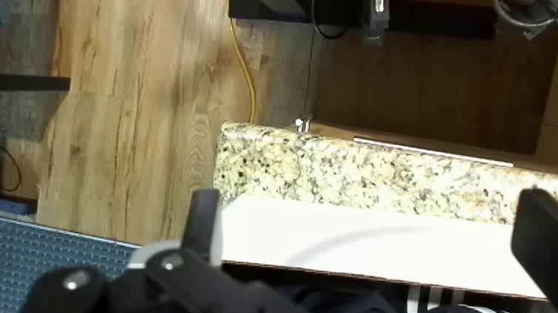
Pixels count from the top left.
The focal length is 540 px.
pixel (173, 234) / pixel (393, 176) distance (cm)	110.8
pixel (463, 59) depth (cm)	142.3
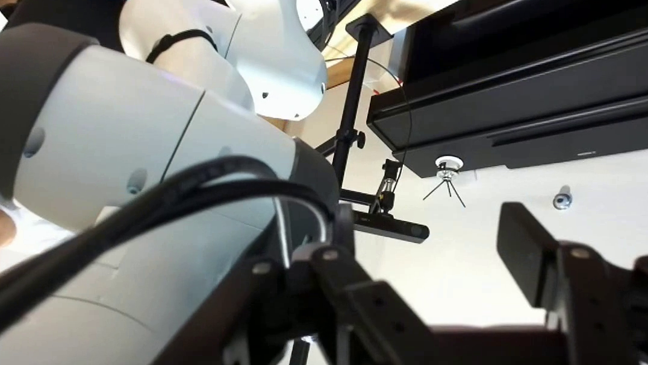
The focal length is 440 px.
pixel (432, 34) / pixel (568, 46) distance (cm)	53.3
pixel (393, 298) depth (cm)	9.6
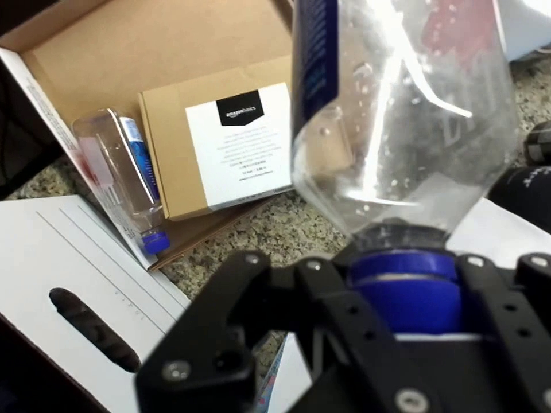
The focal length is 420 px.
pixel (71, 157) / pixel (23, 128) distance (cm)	104.2
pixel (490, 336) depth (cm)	8.6
